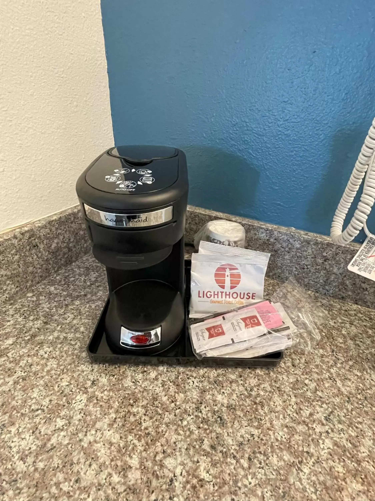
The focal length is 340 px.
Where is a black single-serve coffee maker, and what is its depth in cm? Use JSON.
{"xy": [139, 242], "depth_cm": 34.2}
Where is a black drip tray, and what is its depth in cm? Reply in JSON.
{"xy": [172, 353], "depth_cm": 42.6}
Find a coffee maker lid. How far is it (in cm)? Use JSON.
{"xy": [142, 153], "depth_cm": 41.5}
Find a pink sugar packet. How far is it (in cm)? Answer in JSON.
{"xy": [268, 314], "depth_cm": 45.9}
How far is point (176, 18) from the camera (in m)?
0.50
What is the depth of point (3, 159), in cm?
47.7
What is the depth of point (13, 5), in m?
0.44
